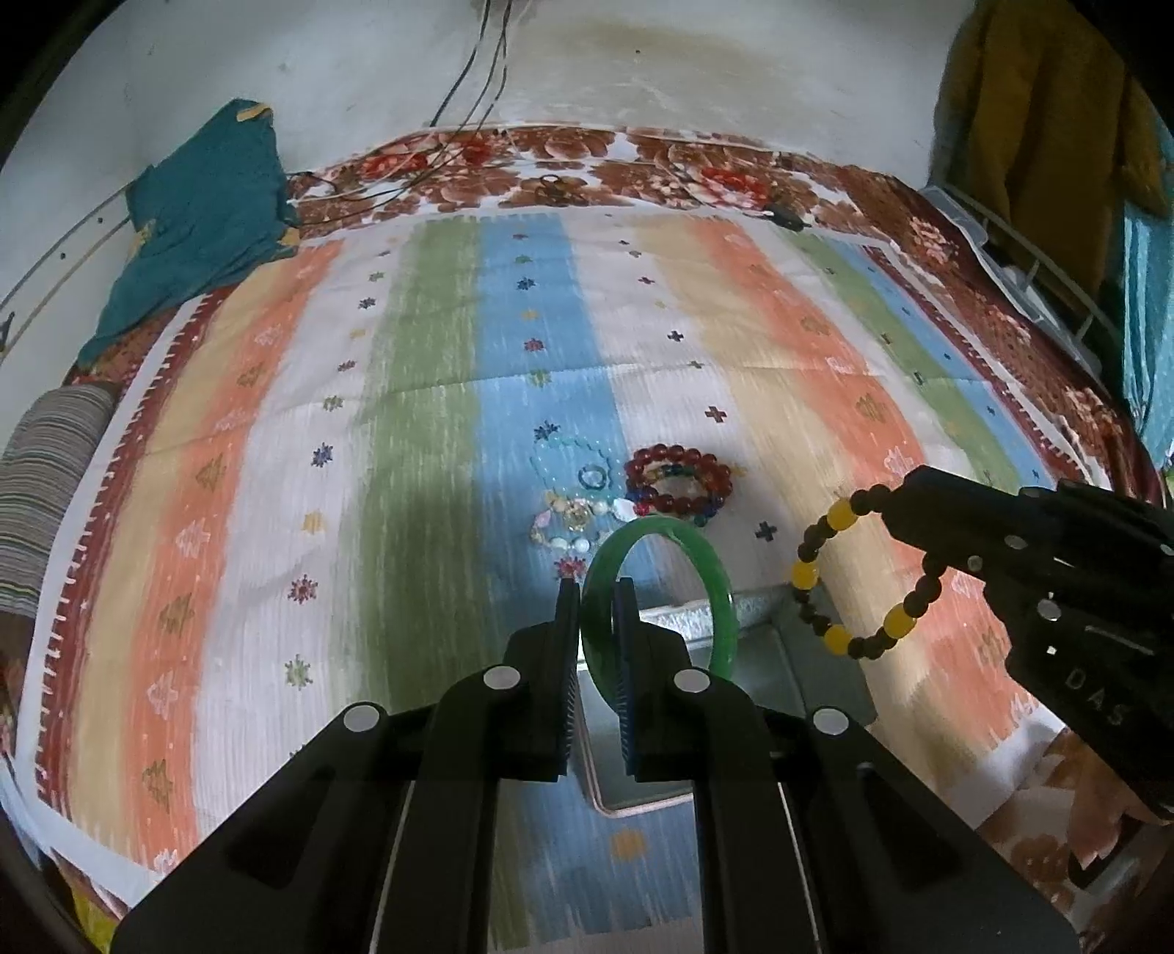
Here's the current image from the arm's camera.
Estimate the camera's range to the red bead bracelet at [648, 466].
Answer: 0.337 meters
